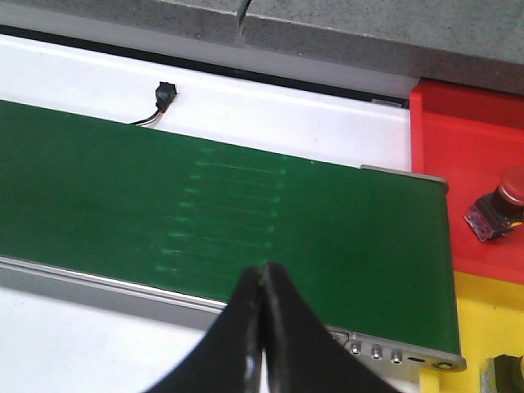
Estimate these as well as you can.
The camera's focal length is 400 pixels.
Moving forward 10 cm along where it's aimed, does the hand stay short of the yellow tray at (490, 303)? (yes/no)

yes

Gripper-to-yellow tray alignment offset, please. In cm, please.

20.2 cm to the right / 15.5 cm down

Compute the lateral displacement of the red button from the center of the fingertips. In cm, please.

21.6 cm to the right

